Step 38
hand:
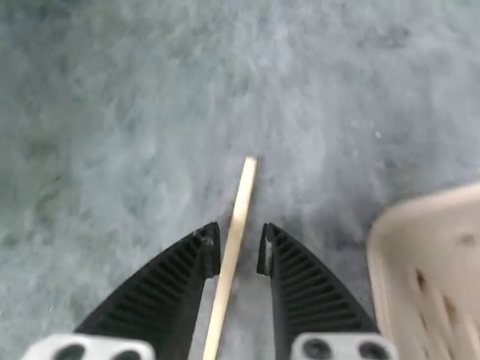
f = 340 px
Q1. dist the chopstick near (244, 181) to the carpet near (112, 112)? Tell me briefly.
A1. Around 62 millimeters.

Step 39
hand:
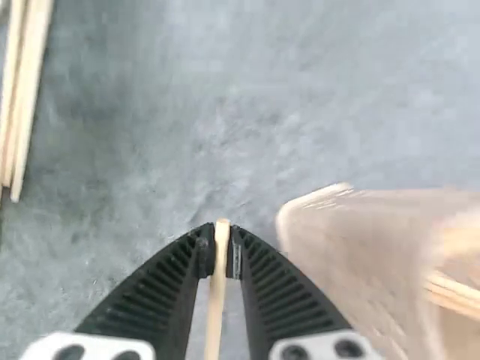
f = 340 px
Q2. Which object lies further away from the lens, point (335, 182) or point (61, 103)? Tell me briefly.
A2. Point (335, 182) is the more distant one.

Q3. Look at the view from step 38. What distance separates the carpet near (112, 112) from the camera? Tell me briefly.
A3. 141 millimeters or so.

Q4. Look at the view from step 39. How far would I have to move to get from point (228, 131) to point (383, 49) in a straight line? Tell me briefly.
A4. Close to 171 millimeters.

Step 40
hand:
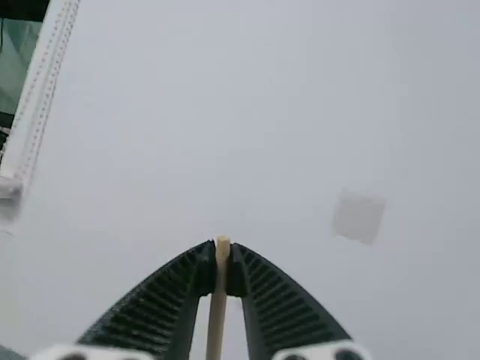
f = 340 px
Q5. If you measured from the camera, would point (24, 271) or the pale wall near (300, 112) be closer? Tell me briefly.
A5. Going with the pale wall near (300, 112).

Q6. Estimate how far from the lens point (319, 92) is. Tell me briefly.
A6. It's roughly 447 millimeters from the lens.

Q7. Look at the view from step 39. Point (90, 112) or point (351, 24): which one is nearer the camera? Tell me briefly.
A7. Point (90, 112), I think.

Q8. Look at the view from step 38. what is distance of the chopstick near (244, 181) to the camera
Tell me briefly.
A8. Close to 152 millimeters.

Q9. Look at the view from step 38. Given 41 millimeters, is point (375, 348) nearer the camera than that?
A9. no

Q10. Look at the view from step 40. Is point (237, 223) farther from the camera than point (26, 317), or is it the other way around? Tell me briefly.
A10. Point (26, 317) is the farther one.

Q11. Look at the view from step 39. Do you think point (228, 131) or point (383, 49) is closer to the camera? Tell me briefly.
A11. Point (228, 131) is closer to the camera.

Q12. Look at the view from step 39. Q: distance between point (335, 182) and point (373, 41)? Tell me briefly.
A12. 137 millimeters or so.

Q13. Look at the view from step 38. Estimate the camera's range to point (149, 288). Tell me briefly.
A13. Depth: 94 millimeters.

